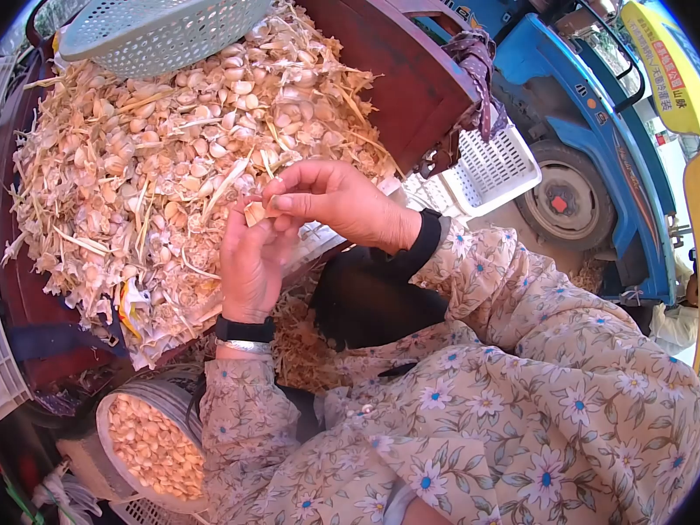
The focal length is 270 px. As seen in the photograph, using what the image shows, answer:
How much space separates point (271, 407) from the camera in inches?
9.30

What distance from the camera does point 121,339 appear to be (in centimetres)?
24.2

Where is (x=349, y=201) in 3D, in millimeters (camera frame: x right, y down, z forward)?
(-1, -51, 224)

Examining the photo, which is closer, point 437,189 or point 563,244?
point 437,189

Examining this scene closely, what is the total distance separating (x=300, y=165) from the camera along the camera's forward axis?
232mm

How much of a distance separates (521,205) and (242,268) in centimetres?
110.1

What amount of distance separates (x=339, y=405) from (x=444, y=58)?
426 mm

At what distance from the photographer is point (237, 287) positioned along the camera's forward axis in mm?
235

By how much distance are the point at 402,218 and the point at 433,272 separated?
59 millimetres

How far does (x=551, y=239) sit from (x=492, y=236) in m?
1.04

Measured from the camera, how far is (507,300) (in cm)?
23.1

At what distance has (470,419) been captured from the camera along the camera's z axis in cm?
15.0

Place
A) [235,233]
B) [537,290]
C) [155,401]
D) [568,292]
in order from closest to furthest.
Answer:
[568,292] → [537,290] → [235,233] → [155,401]

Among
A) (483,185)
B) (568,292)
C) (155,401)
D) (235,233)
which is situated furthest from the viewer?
(483,185)

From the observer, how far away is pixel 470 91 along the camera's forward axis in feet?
0.63

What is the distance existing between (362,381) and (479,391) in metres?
0.23

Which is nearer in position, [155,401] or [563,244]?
[155,401]

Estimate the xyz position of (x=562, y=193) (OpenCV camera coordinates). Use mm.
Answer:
(772, -254, 724)

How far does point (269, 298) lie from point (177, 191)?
0.19 metres

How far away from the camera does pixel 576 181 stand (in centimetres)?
66.9

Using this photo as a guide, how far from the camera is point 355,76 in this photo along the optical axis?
28.6 centimetres

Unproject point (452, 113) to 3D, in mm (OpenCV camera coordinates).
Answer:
(102, -148, 223)

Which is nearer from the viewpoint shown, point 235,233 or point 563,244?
point 235,233
